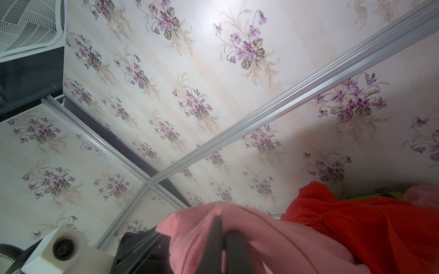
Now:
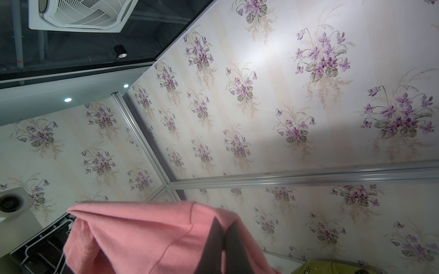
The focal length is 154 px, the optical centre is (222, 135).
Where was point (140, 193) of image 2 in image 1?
[118, 200]
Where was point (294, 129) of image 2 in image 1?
[245, 44]
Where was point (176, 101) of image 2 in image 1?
[110, 79]
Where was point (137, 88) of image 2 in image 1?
[69, 83]
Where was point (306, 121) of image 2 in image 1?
[254, 22]
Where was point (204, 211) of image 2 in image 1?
moved
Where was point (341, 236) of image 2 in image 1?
[347, 167]
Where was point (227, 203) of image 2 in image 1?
[215, 178]
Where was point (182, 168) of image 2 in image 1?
[158, 158]
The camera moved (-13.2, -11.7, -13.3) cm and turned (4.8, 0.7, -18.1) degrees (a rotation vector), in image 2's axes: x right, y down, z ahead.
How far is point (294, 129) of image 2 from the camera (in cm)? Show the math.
Same point in image 1: (245, 44)
Lens distortion: small, but non-square pixels can throw off triangulation
Depth by eye ≈ 48.8 cm
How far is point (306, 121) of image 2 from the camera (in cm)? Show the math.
Same point in image 1: (254, 22)
Lens distortion: small, but non-square pixels can throw off triangulation
Depth by eye ≈ 46.1 cm
